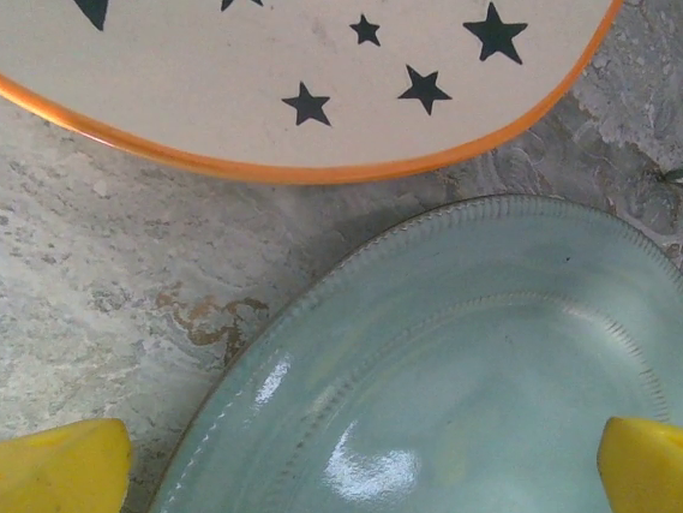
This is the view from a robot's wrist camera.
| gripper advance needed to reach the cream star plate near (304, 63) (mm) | 53 |
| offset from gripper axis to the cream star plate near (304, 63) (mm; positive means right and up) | -15, 67 |
